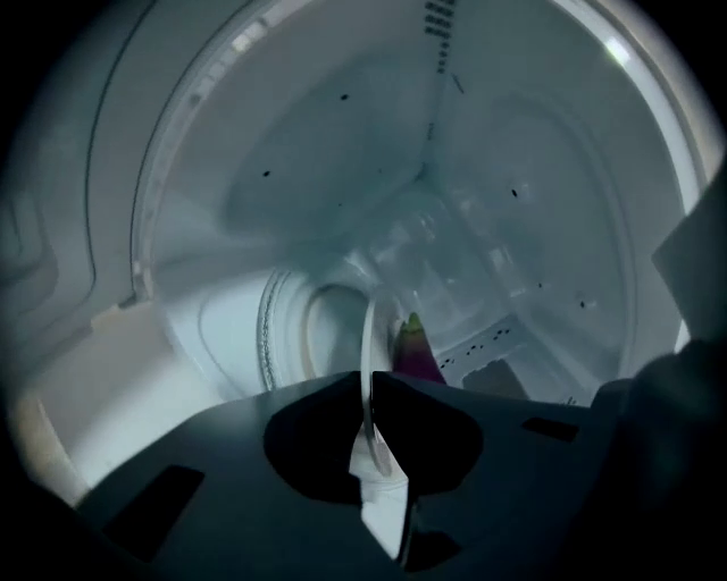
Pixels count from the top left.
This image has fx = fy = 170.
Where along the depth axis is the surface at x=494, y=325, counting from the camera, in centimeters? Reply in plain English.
From the viewpoint of this photo, the surface at x=494, y=325 is 26.7 cm away.
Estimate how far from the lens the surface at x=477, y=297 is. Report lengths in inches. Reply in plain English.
The surface at x=477, y=297 lies at roughly 10.5 in from the camera.
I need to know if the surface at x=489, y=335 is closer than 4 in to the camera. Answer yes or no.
No.
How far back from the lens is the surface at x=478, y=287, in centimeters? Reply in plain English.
The surface at x=478, y=287 lies at roughly 26.0 cm from the camera.
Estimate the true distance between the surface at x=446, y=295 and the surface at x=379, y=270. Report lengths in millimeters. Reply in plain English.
The real-world distance between the surface at x=446, y=295 and the surface at x=379, y=270 is approximately 126 mm.
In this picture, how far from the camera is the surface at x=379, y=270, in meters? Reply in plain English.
Along the camera's viewing axis, the surface at x=379, y=270 is 0.283 m out.
